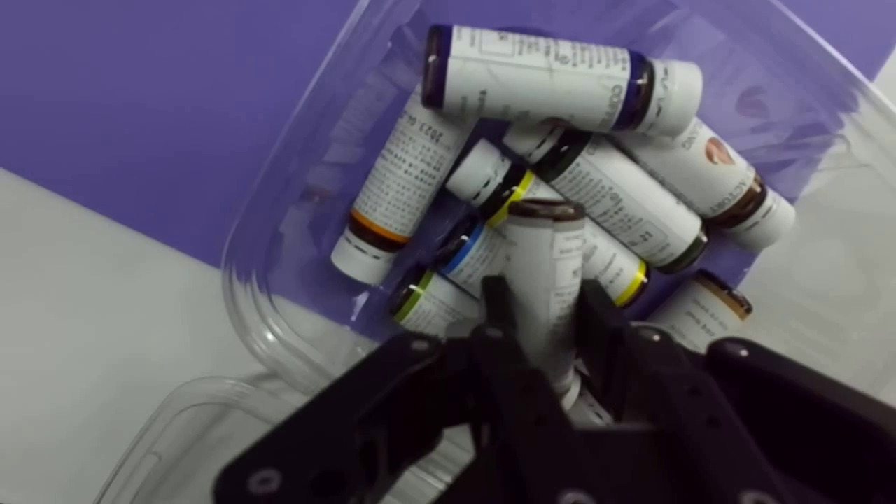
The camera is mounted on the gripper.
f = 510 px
How long is the blue-banded bottle physically? Roughly is fine. Don't use digits.
Eight centimetres.
How far is the colourless box at pixel x=241, y=300 to the blue-banded bottle at pixel x=554, y=80? Roughly is fine. Don't use digits.
Fifteen centimetres.
The colourless box or the blue-banded bottle, farther from camera?
The colourless box.
1 centimetre of clearance, enough for the blue-banded bottle?
No.
